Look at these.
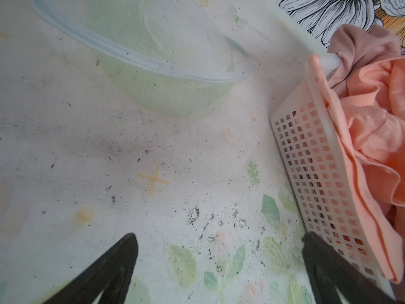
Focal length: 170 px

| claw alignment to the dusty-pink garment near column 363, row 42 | 8.1 inches to the right, 4.1 inches up |
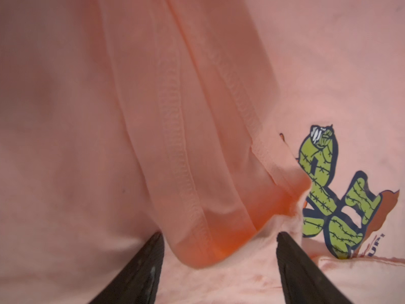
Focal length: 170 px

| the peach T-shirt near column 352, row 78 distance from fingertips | 5.8 inches |
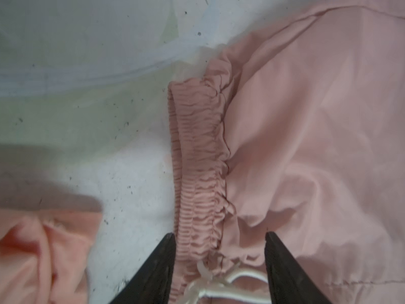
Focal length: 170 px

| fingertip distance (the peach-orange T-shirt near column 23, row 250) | 5.0 inches |
